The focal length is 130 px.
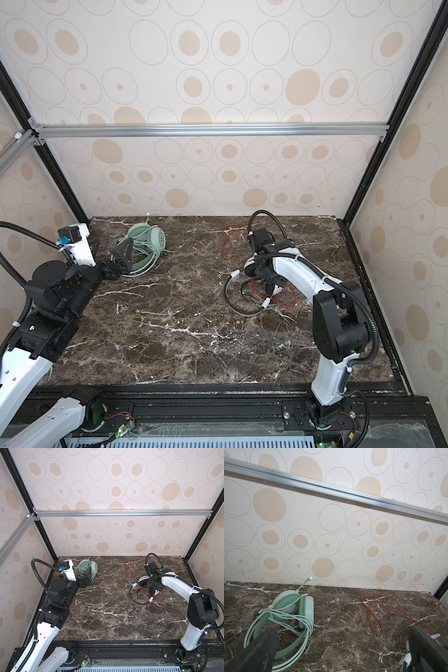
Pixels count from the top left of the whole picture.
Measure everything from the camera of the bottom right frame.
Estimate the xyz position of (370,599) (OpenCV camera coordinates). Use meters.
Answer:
(0.179, 0.185, 0.672)

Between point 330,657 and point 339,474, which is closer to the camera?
point 330,657

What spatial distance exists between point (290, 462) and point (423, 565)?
2.496 ft

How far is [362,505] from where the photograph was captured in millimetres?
519

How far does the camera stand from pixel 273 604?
451 millimetres

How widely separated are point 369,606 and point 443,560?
1.653 feet

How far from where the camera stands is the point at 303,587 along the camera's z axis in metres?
0.646

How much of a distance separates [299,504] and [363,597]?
1.602ft

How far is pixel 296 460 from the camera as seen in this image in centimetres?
42.2

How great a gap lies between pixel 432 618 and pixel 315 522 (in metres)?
0.702

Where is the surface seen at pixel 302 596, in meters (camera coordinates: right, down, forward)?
(-0.115, 0.120, 0.484)

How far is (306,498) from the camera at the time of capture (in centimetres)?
48.1

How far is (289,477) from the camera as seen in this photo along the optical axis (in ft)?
1.359

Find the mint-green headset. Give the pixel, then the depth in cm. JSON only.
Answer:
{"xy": [295, 605], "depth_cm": 46.6}

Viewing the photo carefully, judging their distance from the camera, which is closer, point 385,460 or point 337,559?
point 385,460

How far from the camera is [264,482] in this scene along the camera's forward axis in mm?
442

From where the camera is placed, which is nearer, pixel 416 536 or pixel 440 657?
pixel 440 657

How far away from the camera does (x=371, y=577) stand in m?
0.715
